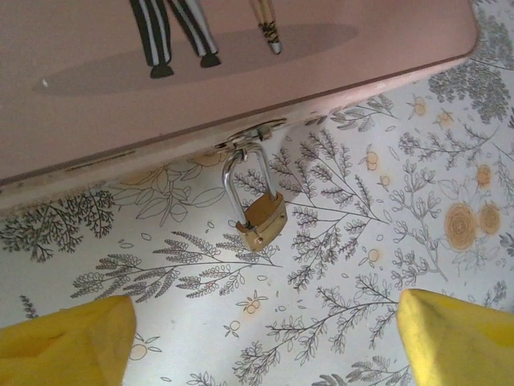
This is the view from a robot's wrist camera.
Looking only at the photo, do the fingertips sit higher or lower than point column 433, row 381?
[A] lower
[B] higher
B
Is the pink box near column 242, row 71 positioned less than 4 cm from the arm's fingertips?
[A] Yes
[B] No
B
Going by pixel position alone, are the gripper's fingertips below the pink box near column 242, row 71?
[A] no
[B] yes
B
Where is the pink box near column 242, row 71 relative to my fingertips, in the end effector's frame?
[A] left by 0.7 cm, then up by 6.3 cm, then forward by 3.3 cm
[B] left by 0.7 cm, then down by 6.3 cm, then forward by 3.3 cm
A
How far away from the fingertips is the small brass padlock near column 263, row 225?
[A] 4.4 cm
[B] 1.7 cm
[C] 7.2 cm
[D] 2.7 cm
C
